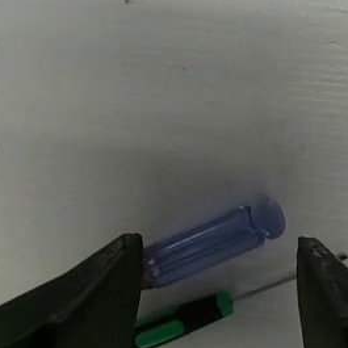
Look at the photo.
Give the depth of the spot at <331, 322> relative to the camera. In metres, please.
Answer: 0.088 metres
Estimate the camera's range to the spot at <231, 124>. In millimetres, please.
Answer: 181 millimetres
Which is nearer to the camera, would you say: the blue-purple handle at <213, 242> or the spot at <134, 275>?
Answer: the spot at <134, 275>
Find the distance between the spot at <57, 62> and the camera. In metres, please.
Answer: 0.184 metres
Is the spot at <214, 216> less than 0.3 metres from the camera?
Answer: yep
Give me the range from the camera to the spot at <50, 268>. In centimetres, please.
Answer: 21.5 centimetres
